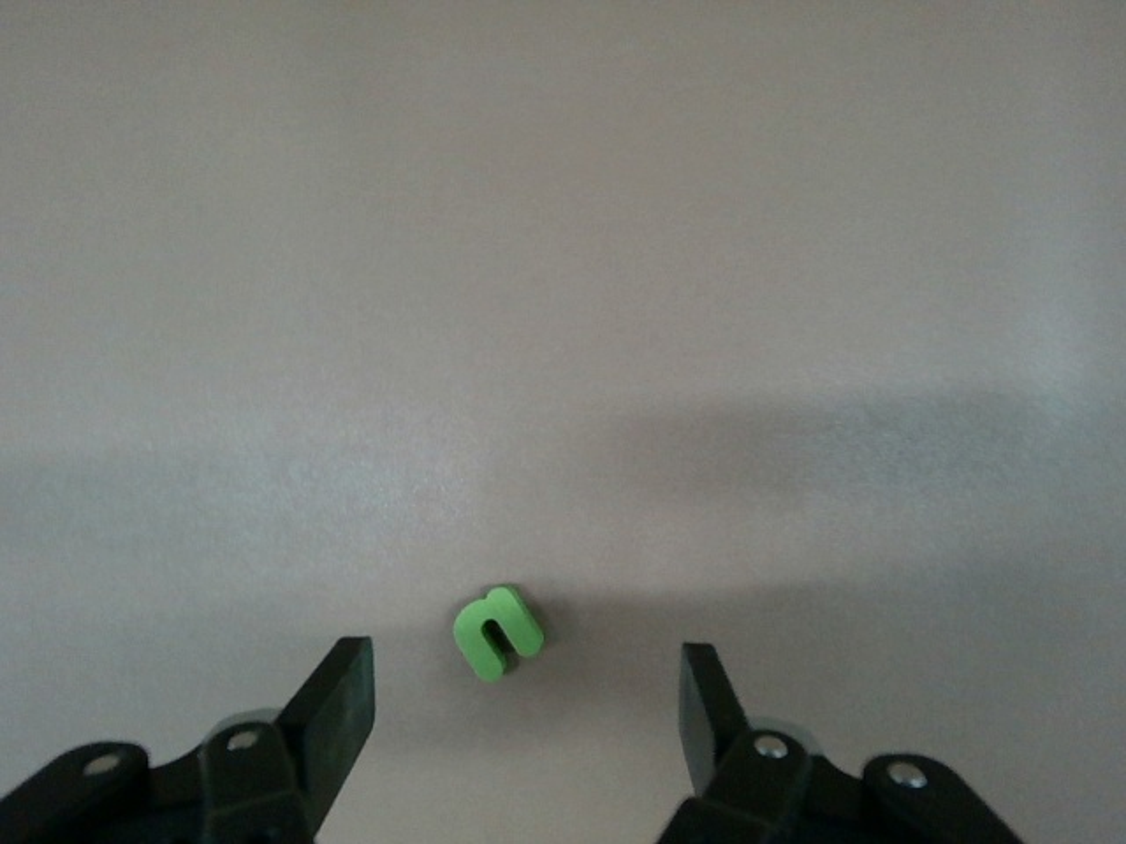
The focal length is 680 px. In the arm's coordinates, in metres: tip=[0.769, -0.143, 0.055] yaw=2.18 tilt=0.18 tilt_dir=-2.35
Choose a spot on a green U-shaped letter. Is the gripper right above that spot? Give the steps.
Green U-shaped letter: pixel (500, 632)
Going straight down, the gripper lands at: (541, 642)
Error right in the picture ~ -0.014 m
Error up in the picture ~ 0.003 m
Picture right, in the arm's axes = (cos(yaw), sin(yaw)) = (cos(2.18), sin(2.18)) = (-0.572, 0.820)
Picture up, in the arm's axes = (-sin(yaw), cos(yaw)) = (-0.820, -0.572)
Move = error right * picture right + error up * picture up = -0.014 * (-0.572, 0.820) + 0.003 * (-0.820, -0.572) = (0.006, -0.013) m
Goal = tip + move = (0.769, -0.143) + (0.006, -0.013) = (0.775, -0.156) m
Length of the move = sqrt(0.006**2 + (-0.013)**2) = 0.014 m
Lined up (within 0.02 m)? 0.014 < 0.02, so yes
